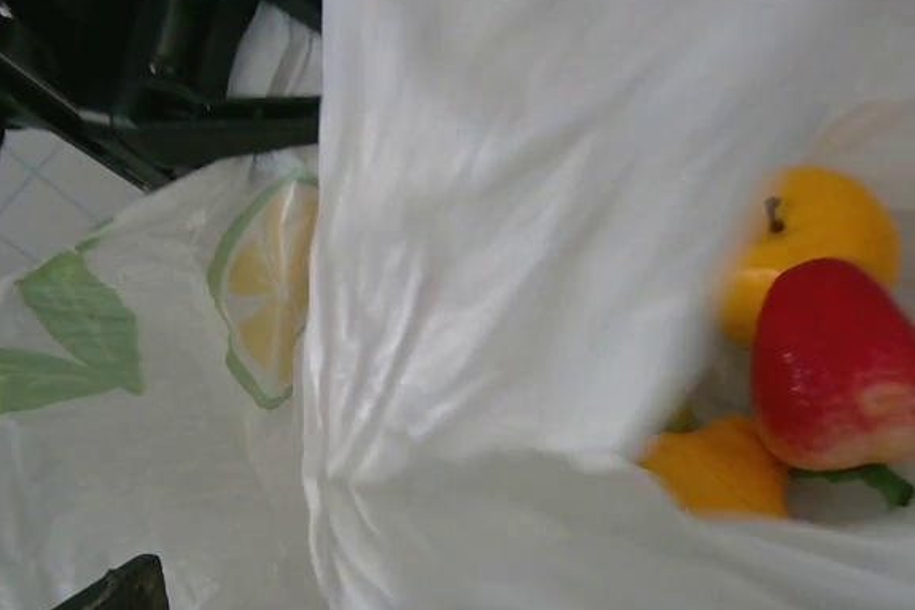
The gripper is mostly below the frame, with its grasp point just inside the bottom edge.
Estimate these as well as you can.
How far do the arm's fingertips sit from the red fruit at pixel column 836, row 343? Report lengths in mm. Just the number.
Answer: 185
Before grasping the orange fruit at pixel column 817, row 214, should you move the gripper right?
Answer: yes
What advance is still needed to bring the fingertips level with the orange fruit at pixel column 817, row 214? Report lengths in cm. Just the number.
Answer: 17.2
